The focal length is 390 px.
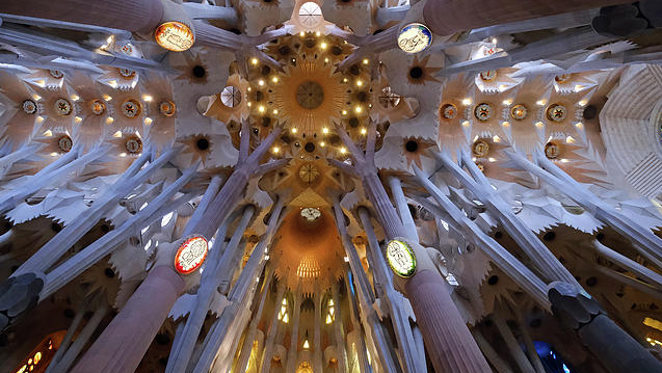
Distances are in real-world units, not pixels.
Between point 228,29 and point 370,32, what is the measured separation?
590 cm

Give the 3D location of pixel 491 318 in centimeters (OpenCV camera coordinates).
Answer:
(583, 481, 1483)

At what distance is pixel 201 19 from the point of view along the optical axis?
566 inches

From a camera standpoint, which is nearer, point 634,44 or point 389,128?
point 634,44

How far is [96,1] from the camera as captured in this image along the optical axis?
6421 millimetres

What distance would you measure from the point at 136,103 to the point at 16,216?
23.4 feet

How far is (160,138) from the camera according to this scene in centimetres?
1604

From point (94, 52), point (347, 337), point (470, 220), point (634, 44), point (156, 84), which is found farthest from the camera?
point (347, 337)

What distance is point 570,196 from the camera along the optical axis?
1372cm

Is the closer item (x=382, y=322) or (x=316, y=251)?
(x=382, y=322)

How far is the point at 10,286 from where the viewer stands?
8.18 m

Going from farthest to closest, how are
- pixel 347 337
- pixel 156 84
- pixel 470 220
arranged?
pixel 347 337, pixel 156 84, pixel 470 220

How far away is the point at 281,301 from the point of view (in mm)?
21397

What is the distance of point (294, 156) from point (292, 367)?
1035 centimetres

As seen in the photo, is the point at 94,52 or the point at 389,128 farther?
the point at 389,128

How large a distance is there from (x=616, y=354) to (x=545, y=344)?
8.49 metres

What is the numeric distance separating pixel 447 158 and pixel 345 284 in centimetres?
1057

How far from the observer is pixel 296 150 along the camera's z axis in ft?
65.6

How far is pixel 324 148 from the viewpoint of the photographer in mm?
20241

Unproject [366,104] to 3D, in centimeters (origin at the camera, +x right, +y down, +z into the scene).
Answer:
(175, -421, 1954)

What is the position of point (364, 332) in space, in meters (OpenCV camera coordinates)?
(1.49, 6.80, 18.54)

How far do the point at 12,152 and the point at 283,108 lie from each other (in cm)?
1222

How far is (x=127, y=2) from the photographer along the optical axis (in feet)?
24.0
